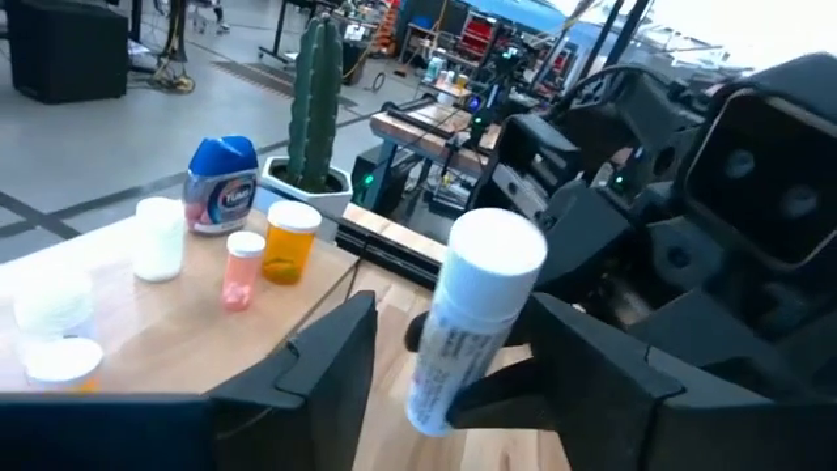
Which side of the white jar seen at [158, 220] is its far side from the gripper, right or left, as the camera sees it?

Left.

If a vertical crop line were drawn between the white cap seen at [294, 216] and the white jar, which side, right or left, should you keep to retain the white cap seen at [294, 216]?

Right.

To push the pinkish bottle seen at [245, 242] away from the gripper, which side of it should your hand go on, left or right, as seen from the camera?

Right.

